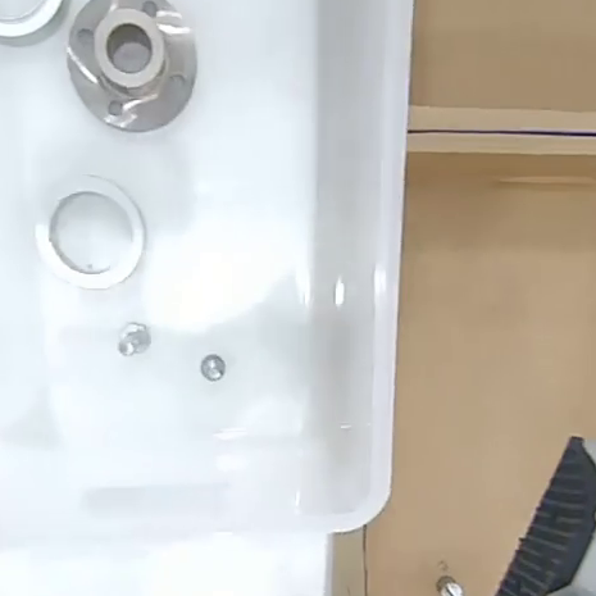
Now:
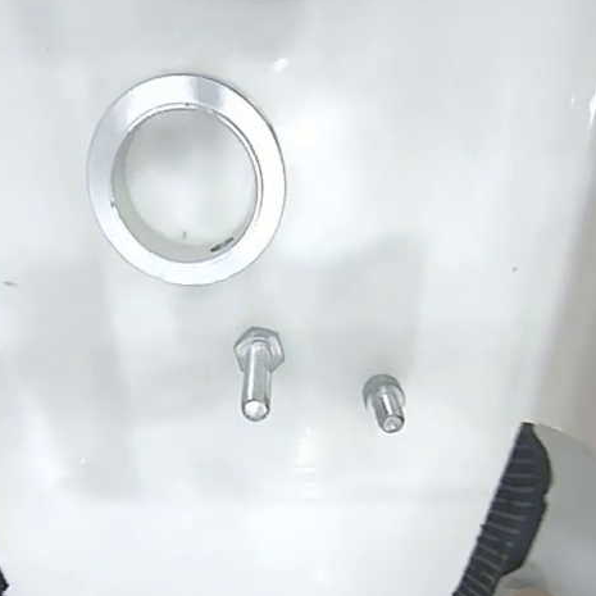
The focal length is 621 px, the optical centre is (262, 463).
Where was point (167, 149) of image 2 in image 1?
[80, 217]
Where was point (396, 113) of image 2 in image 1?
[205, 202]
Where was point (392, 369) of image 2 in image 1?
[217, 351]
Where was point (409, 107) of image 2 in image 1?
[211, 198]
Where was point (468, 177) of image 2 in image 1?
[247, 235]
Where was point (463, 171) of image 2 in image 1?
[244, 232]
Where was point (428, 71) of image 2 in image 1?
[219, 181]
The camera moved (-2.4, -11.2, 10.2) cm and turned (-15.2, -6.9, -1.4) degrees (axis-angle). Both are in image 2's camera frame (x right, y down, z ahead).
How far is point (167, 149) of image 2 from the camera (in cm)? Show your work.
In image 1: (80, 217)
Lens distortion: small
Without the rotation = (80, 217) rotated by (15.2, 6.9, 1.4) degrees = (146, 5)
Disparity in y = 5 − 149 = -144 px
Pixels from centre = 5 − 463 = -458 px
Depth = (focal length × move down − pixels from centre × move ahead) ÷ disparity = (621 × (-11.2) − (-458) × 10.2) ÷ (-144) = (-6955.2 − (-4671.6)) ÷ (-144) = -2283.6 ÷ (-144) = 15.9 cm
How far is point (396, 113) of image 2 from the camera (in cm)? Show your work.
In image 1: (205, 202)
Lens distortion: too large to triangulate
Depth by eye ≈ 15.3 cm
